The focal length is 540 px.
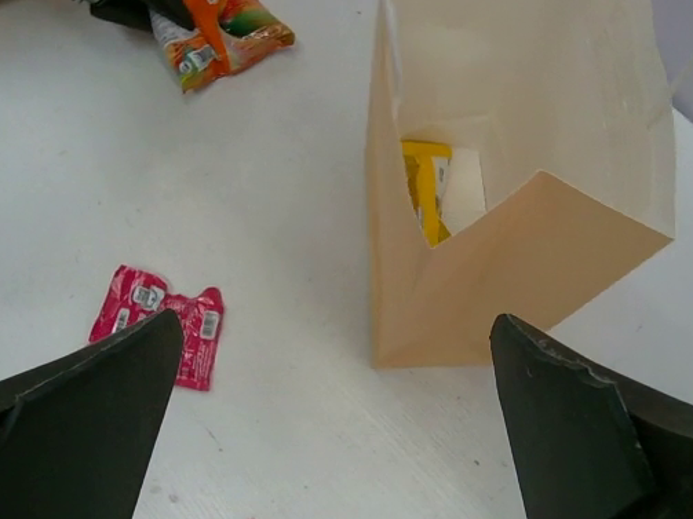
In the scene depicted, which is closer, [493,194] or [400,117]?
[400,117]

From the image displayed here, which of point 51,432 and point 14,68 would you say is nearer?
point 51,432

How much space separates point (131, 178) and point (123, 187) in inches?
0.47

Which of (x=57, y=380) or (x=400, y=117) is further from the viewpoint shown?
(x=400, y=117)

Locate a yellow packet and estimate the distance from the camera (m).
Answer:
(427, 187), 0.463 m

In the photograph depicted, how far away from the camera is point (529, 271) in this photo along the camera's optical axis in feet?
0.857

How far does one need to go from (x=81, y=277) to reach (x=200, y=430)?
171 mm

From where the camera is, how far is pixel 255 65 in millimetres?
554

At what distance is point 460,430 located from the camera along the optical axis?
43.0cm

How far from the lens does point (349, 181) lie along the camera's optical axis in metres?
0.508

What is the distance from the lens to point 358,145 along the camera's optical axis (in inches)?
20.55

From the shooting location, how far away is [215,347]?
0.449m

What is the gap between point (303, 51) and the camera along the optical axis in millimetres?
560

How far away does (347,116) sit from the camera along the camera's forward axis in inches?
20.99

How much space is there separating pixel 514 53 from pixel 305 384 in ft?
0.975

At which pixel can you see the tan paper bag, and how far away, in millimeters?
[522, 135], 412 millimeters

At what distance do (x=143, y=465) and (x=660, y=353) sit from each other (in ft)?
1.506

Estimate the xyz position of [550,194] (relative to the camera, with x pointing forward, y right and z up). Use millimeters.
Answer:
(208, 79, 25)

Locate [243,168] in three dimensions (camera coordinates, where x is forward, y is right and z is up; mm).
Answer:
(511, -97, 85)
